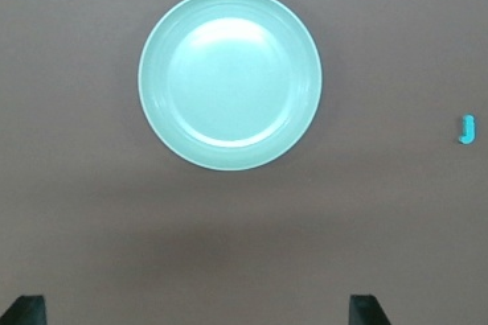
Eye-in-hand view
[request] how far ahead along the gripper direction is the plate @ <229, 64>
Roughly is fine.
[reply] Approximately 417mm.
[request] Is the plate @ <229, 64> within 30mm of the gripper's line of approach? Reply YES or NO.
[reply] NO.
